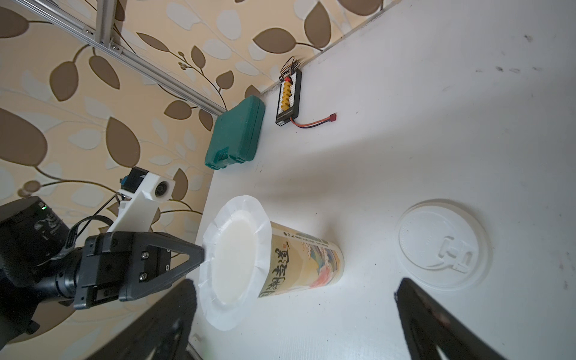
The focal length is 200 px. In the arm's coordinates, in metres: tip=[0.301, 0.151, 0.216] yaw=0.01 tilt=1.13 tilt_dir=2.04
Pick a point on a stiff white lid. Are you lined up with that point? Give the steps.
Stiff white lid: pixel (442, 243)
Going straight down, the gripper lands at: (419, 292)
Gap right in the image ≈ 0.036 m
Gap up in the image ≈ 0.046 m
Image right, in the arm's axes = (cos(yaw), sin(yaw)) = (cos(0.01), sin(0.01)) = (1.000, 0.010)
Image up, in the arm's axes = (-sin(yaw), cos(yaw)) = (-0.010, 1.000)
Move = gap right × image right + gap up × image up = 0.036 × (1.000, 0.010) + 0.046 × (-0.010, 1.000) = (0.036, 0.046) m
Target = tip + move = (0.301, 0.151) + (0.036, 0.046) = (0.337, 0.197) m
Distance to move = √(0.036² + 0.046²) = 0.058 m
Lined up (within 0.02 m)? 0.058 ≥ 0.02, so no
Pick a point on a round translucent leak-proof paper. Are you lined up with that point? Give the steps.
Round translucent leak-proof paper: pixel (233, 258)
Going straight down, the gripper lands at: (419, 292)
Gap right in the image ≈ -0.122 m
Gap up in the image ≈ 0.027 m
Image right, in the arm's axes = (cos(yaw), sin(yaw)) = (cos(0.01), sin(0.01)) = (1.000, 0.010)
Image up, in the arm's axes = (-sin(yaw), cos(yaw)) = (-0.010, 1.000)
Move = gap right × image right + gap up × image up = -0.122 × (1.000, 0.010) + 0.027 × (-0.010, 1.000) = (-0.122, 0.026) m
Target = tip + move = (0.301, 0.151) + (-0.122, 0.026) = (0.179, 0.177) m
Distance to move = √((-0.122)² + 0.026²) = 0.125 m
Lined up (within 0.02 m)? 0.125 ≥ 0.02, so no
